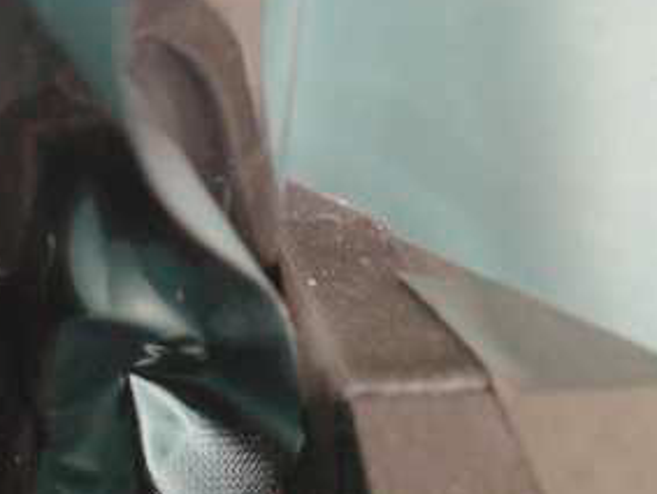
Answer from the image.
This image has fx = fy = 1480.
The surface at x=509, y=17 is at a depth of 14.4cm.
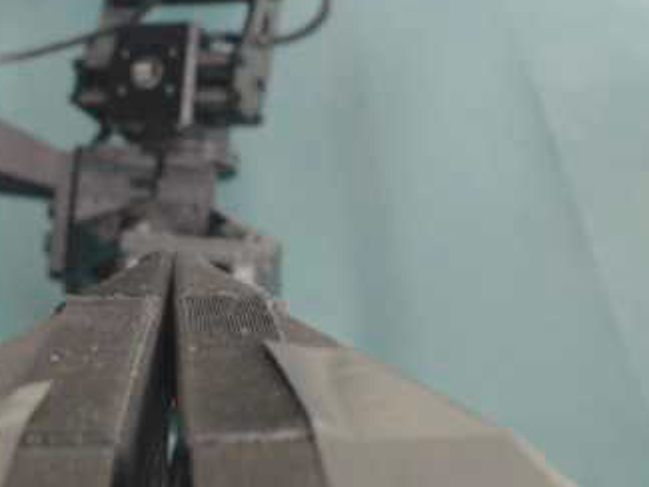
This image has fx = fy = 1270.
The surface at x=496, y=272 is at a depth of 44.3cm.
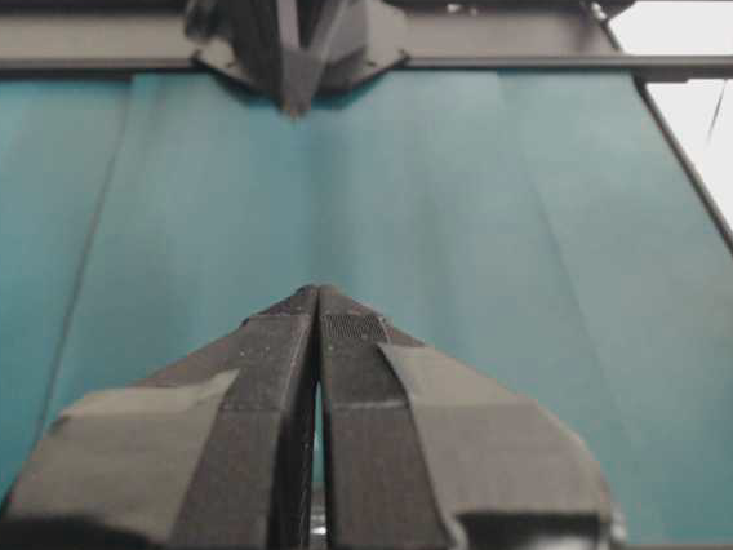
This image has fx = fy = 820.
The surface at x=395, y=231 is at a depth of 46.5cm.
